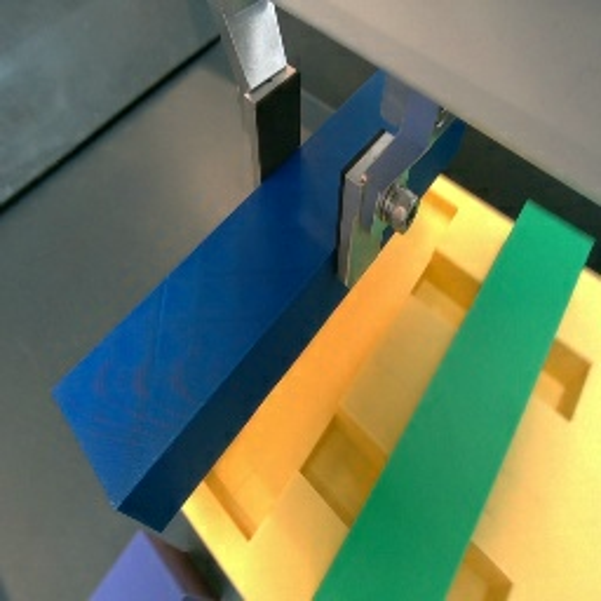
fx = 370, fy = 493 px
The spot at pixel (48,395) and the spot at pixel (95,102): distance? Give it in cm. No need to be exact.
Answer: 23 cm.
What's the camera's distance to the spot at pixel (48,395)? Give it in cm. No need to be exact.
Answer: 26 cm.
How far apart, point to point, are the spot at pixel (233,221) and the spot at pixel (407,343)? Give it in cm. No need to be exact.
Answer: 12 cm.
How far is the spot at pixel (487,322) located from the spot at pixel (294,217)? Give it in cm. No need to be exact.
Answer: 11 cm.
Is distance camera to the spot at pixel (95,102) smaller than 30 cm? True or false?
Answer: False.
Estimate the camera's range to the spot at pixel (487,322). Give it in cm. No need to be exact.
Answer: 18 cm.
